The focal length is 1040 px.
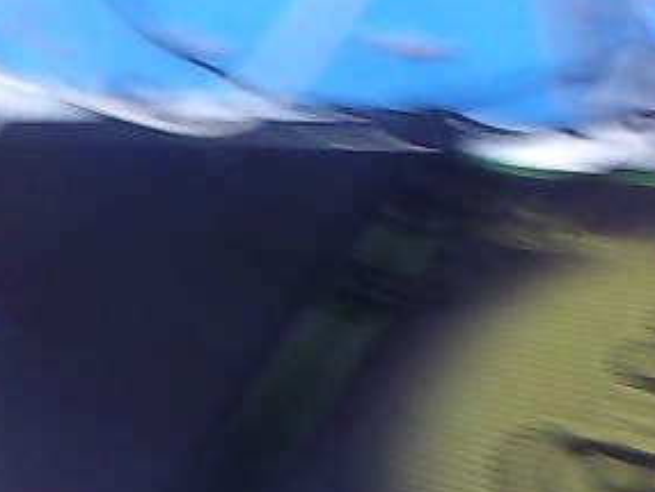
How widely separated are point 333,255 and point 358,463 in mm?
91

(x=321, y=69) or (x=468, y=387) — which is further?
(x=321, y=69)

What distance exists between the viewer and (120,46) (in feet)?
2.157

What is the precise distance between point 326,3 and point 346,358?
0.200 metres

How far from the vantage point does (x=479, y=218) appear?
18.45 inches

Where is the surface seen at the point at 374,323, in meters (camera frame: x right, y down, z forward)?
(0.020, 0.032, 0.438)

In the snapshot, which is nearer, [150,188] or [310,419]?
[310,419]

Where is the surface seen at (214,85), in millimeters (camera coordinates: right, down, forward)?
(-68, -96, 620)

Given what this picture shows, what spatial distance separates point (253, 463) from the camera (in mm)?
394

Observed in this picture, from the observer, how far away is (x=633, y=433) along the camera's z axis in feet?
1.186

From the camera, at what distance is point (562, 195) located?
0.463 m

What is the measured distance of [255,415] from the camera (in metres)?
0.401

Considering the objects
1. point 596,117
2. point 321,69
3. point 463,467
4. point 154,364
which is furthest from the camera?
point 321,69

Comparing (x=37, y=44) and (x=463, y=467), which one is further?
(x=37, y=44)

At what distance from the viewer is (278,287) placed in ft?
1.432

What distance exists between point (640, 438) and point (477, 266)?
11.2 cm

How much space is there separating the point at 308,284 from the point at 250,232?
53 millimetres

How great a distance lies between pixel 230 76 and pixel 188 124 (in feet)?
0.214

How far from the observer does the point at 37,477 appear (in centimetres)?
40.2

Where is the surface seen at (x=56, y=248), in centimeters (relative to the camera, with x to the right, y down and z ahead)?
(-13.3, 0.1, 51.4)

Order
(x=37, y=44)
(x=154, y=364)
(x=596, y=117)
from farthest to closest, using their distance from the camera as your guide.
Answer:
(x=37, y=44) > (x=596, y=117) > (x=154, y=364)

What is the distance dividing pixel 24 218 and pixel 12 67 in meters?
0.242

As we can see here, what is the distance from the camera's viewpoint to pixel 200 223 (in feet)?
1.609
